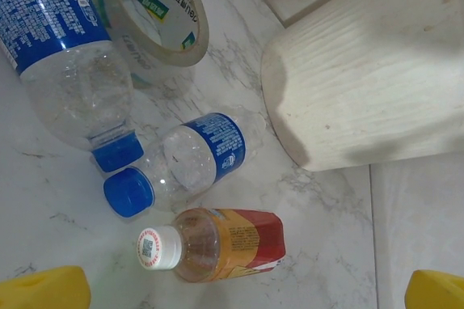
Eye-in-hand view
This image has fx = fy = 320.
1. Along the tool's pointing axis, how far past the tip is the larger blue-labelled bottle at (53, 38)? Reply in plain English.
11 cm or so.
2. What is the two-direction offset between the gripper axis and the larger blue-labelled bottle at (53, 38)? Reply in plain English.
Shift it 10 cm to the left and 6 cm up.
